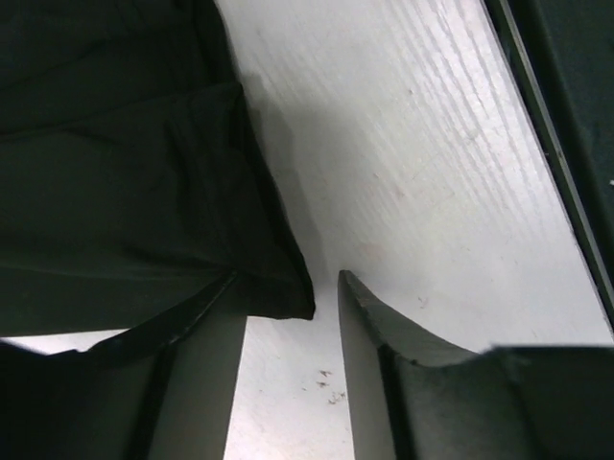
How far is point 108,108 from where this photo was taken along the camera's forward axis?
0.419 feet

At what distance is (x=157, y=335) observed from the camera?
81 mm

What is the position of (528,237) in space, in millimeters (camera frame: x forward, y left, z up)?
(135, -81, -1)

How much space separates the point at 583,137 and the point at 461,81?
0.142 feet

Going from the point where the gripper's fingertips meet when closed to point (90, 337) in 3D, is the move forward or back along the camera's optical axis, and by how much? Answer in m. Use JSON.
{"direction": "forward", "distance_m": 0.024}

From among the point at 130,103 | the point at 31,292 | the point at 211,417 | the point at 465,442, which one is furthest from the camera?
the point at 31,292

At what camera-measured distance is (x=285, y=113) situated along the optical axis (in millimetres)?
128

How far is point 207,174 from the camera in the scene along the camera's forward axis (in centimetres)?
13.3

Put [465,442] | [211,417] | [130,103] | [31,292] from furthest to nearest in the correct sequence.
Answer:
1. [31,292]
2. [130,103]
3. [211,417]
4. [465,442]

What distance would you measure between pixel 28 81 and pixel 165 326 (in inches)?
4.10

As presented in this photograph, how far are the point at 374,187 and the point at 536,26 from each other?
67 millimetres

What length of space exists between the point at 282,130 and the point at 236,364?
0.085m

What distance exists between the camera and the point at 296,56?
120 mm

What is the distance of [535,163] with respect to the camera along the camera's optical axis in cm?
12.5

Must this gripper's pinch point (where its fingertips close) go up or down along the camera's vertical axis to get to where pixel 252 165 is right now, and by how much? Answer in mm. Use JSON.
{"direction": "up", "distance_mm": 42}

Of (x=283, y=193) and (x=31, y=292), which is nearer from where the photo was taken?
(x=283, y=193)

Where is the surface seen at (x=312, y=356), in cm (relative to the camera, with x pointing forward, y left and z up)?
(17.1, -0.3, -5.6)

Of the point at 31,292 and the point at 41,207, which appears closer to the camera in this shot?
the point at 41,207

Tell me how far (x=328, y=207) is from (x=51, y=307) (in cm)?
13.1

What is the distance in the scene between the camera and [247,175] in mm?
134

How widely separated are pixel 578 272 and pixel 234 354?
129 millimetres

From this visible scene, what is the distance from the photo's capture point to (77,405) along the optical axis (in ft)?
0.160

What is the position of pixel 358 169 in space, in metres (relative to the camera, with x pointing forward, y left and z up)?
(0.133, -0.019, 0.023)

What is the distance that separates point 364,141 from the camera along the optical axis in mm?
129

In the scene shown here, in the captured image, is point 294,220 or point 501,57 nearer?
point 501,57

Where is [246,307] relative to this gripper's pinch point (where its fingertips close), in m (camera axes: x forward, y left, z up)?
(0.006, 0.019, -0.013)

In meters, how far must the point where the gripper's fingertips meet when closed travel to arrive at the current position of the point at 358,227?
0.033
